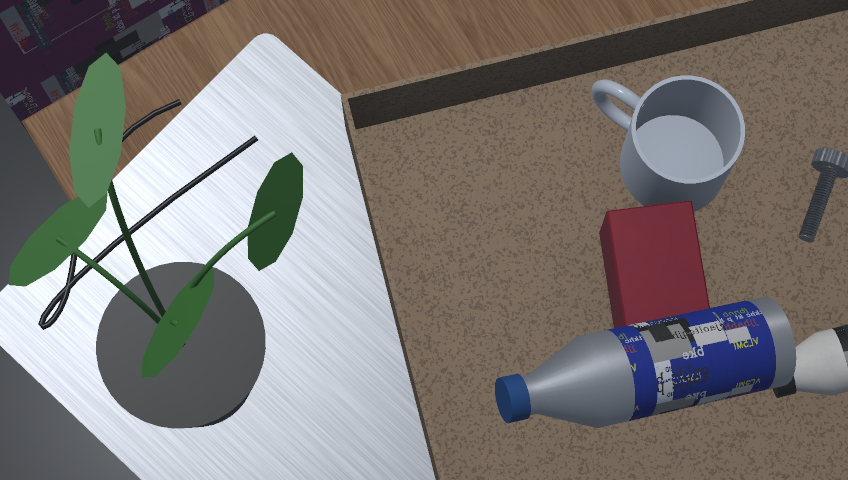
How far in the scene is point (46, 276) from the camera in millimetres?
1340

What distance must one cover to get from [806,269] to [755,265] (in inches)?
1.44

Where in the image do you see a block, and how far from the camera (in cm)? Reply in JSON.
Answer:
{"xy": [652, 262], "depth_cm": 127.4}

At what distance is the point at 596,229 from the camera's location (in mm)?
1344

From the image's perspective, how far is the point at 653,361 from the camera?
119.5 centimetres

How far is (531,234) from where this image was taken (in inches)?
52.89

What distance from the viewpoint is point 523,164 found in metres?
1.357

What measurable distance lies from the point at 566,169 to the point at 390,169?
0.421ft

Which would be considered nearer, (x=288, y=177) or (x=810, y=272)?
(x=288, y=177)

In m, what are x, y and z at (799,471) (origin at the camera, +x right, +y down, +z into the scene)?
(0.263, 0.162, 1.299)

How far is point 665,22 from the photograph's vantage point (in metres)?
1.310

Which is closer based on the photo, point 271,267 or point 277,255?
point 277,255

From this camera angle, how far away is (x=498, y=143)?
1361mm

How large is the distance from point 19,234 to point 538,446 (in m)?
0.920

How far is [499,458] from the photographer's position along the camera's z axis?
1.303 m

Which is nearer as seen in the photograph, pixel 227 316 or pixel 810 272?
pixel 227 316

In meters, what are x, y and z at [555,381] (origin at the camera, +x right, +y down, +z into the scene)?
(0.084, 0.091, 1.189)

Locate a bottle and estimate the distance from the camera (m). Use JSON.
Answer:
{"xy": [657, 366], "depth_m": 1.195}

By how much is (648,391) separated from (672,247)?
0.415 feet
